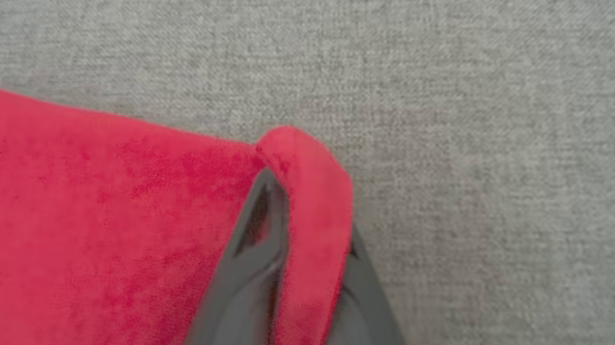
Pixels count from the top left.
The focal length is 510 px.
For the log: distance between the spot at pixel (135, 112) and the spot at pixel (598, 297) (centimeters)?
9.5 centimeters
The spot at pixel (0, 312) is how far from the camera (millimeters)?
92 millimeters
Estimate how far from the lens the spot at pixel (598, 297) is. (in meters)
0.090 meters
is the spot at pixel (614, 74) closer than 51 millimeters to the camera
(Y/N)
N
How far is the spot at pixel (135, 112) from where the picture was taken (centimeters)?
10.7 centimeters
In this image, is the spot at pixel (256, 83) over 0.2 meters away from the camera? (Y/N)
N
